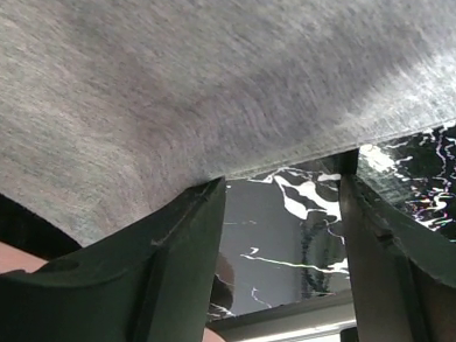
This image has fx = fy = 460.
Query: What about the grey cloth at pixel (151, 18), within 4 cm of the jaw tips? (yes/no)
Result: No
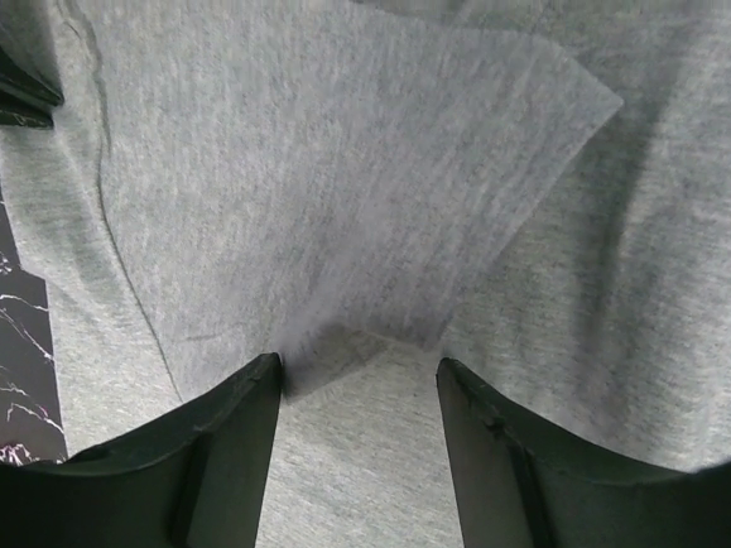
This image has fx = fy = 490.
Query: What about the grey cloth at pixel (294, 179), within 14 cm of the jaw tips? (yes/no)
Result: Yes
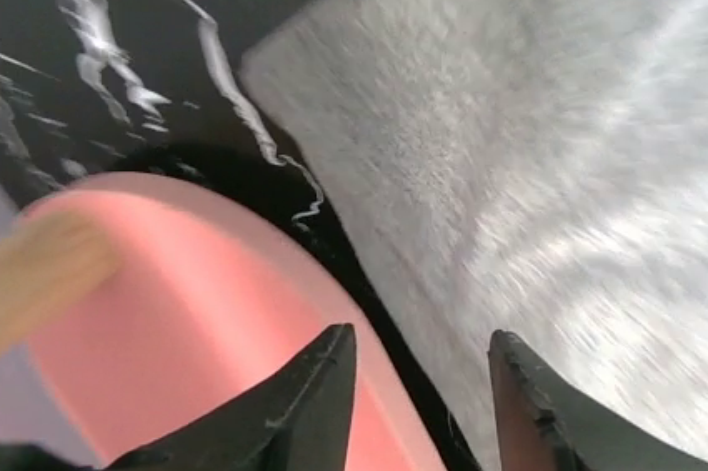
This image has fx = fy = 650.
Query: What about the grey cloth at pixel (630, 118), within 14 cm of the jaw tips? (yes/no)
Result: Yes
